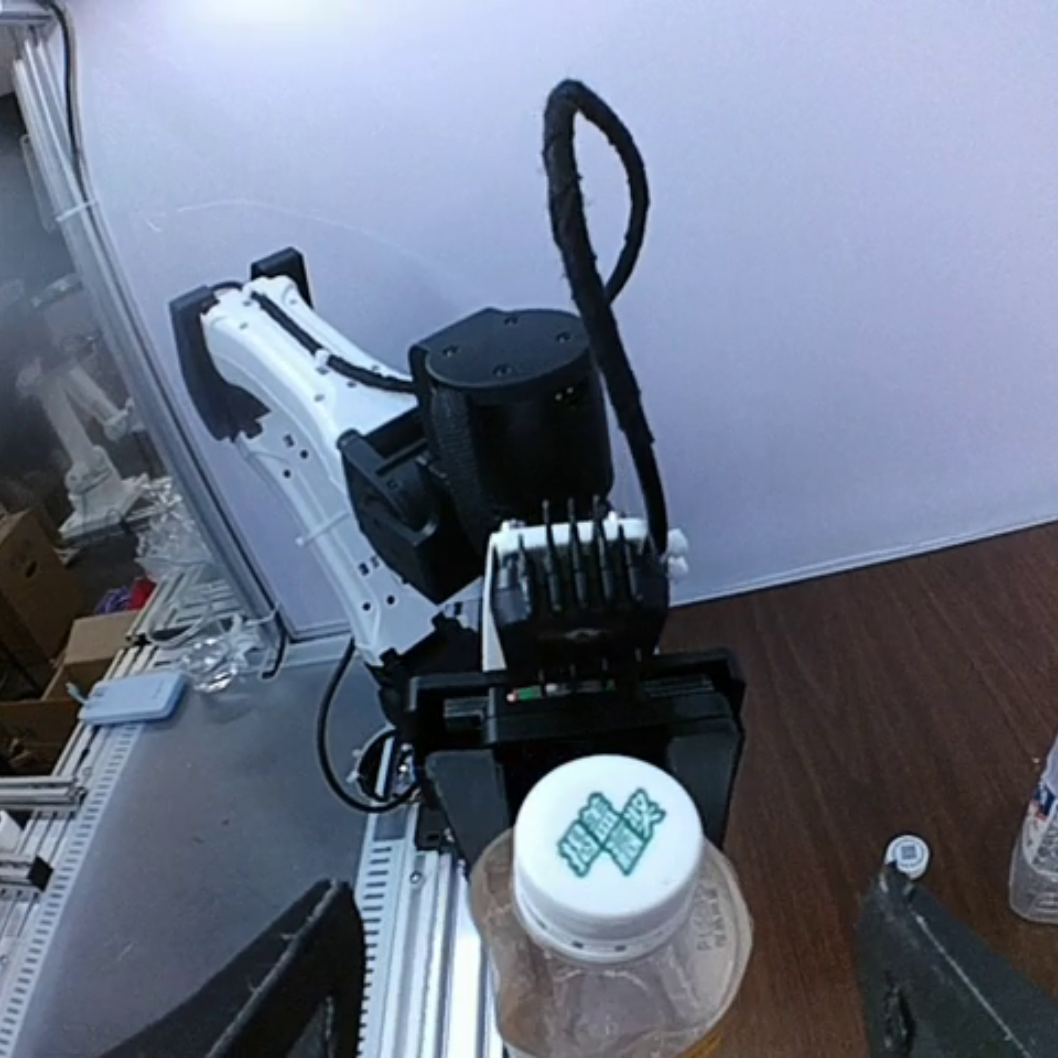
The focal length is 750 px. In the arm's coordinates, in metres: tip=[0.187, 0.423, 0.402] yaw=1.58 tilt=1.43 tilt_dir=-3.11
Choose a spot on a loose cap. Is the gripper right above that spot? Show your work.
Loose cap: pixel (907, 854)
Where the gripper would land: (655, 1024)
Offset right in the picture ≈ 0.140 m
Offset up in the picture ≈ 0.213 m
Picture right, in the arm's axes = (cos(yaw), sin(yaw)) = (cos(1.58), sin(1.58)) = (-0.009, 1.000)
Picture up, in the arm's axes = (-sin(yaw), cos(yaw)) = (-1.000, -0.009)
Move = offset right · picture right + offset up · picture up = 0.140 · (-0.009, 1.000) + 0.213 · (-1.000, -0.009) = (-0.214, 0.138) m
Goal = tip + move = (0.187, 0.423) + (-0.214, 0.138) = (-0.027, 0.561) m
Length of the move = √((-0.214)² + 0.138²) = 0.255 m
Lined up (within 0.02 m)? 0.255 ≥ 0.02, so no
